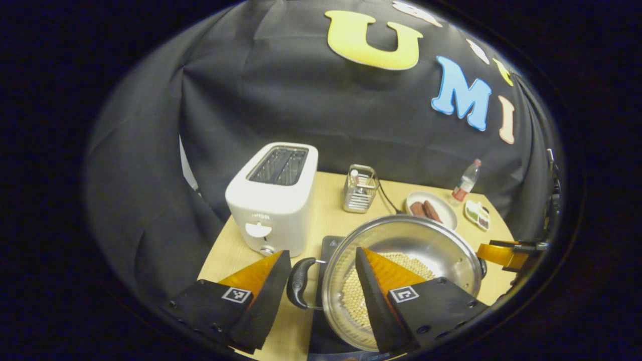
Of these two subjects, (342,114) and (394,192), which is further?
(394,192)

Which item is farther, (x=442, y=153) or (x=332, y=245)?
(x=442, y=153)

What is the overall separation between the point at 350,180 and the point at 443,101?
485 mm

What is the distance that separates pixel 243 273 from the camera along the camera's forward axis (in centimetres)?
9.0

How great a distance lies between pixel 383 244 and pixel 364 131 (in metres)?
0.386

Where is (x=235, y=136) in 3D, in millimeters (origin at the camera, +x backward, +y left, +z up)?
(-475, 291, 181)

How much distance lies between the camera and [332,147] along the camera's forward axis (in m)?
0.515

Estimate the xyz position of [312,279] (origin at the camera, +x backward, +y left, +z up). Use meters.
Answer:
(-0.254, 0.016, -0.210)

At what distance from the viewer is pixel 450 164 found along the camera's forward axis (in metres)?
0.522

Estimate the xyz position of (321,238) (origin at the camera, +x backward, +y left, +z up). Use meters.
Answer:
(-0.353, -0.001, -0.149)

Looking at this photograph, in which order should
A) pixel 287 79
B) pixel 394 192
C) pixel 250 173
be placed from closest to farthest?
pixel 250 173
pixel 287 79
pixel 394 192

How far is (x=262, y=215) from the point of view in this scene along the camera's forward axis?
19.8 cm

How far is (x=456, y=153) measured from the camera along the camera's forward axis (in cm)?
48.9

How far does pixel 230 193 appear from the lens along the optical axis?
0.202 metres

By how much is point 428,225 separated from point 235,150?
609 mm

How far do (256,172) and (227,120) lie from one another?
1.117 feet

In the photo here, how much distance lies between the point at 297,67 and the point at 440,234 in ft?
1.872

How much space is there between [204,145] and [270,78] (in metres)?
0.364

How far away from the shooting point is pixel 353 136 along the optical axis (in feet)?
1.602

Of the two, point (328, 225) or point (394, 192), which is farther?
point (394, 192)

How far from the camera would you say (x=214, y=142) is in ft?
1.565

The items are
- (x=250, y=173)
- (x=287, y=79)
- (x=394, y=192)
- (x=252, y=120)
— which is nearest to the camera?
(x=250, y=173)

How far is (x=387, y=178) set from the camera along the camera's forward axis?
0.590 metres
